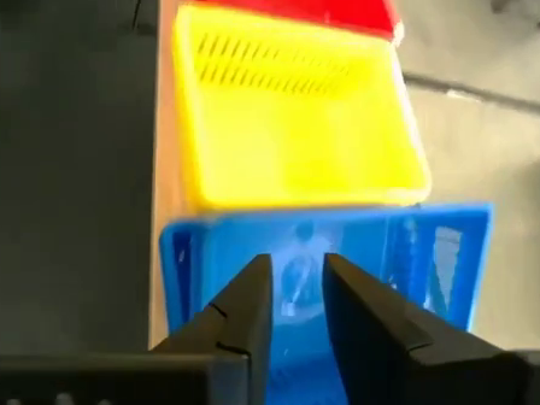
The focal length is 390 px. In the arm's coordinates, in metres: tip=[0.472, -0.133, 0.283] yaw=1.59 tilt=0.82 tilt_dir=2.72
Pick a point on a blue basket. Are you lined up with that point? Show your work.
Blue basket: pixel (428, 253)
Spot straight below the gripper: (151, 332)
Error right in the image: about 0.126 m
Error up in the image: about 0.037 m
Image right, in the arm's axes = (cos(yaw), sin(yaw)) = (cos(1.59), sin(1.59)) = (-0.019, 1.000)
Image up, in the arm's axes = (-sin(yaw), cos(yaw)) = (-1.000, -0.019)
Move = error right * image right + error up * image up = 0.126 * (-0.019, 1.000) + 0.037 * (-1.000, -0.019) = (-0.039, 0.125) m
Target = tip + move = (0.472, -0.133) + (-0.039, 0.125) = (0.433, -0.008) m
Distance to move = sqrt((-0.039)^2 + 0.125^2) = 0.131 m
Lined up (within 0.02 m)? 0.131 >= 0.02, so no
